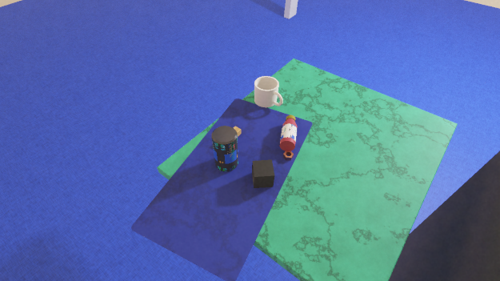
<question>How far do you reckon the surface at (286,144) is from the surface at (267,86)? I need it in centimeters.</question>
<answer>approx. 27.5 cm</answer>
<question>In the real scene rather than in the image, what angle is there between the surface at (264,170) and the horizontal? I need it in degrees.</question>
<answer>approx. 0°</answer>
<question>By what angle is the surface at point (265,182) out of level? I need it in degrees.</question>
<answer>approx. 90°</answer>
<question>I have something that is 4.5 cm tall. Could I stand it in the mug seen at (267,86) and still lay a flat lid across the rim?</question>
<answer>yes</answer>
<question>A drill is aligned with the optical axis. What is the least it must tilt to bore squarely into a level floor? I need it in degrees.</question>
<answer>approx. 43°</answer>
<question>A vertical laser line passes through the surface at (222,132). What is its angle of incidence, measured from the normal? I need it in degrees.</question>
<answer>approx. 0°</answer>
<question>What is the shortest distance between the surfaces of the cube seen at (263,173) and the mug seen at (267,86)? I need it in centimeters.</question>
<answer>approx. 25.4 cm</answer>
